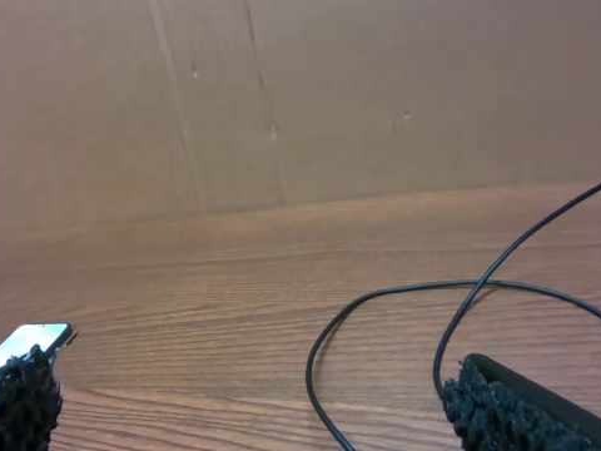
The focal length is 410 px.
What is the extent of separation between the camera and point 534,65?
0.53 m

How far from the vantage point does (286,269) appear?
0.48m

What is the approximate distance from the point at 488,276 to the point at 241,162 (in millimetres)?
393

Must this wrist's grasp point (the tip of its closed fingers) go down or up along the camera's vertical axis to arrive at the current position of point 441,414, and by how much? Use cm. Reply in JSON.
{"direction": "down", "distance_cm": 9.5}

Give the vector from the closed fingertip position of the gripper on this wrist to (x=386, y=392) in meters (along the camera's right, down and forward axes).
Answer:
(0.072, 0.090, 0.213)

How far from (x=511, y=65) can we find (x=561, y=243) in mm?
238

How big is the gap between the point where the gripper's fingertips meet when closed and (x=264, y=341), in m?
0.29

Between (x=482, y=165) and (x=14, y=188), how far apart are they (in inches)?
32.45

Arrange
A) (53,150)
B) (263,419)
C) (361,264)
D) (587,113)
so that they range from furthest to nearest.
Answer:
(53,150) > (587,113) > (361,264) > (263,419)

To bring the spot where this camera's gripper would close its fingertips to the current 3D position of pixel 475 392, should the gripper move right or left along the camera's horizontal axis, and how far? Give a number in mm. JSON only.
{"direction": "right", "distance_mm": 47}

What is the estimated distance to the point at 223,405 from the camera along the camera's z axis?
318 millimetres

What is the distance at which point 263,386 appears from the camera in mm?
329

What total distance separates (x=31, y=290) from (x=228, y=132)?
0.37 m

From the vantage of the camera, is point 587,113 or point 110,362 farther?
point 587,113

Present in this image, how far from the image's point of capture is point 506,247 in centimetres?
45.4

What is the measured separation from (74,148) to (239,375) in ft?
1.81

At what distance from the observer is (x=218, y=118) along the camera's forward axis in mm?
618

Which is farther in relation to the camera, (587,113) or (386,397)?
(587,113)

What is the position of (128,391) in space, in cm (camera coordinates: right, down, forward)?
(-15.2, 14.6, 34.4)

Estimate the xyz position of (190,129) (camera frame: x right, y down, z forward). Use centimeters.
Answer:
(-17.5, -15.3, 63.3)

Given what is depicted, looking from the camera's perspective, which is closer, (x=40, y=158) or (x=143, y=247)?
(x=143, y=247)

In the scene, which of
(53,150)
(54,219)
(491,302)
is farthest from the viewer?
(54,219)

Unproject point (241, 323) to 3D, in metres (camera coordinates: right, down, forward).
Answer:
(-0.060, 0.099, 0.404)

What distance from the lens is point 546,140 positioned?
0.56 metres

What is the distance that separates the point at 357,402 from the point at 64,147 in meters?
0.66

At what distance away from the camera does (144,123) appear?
64.1 centimetres

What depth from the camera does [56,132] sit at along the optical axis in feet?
2.20
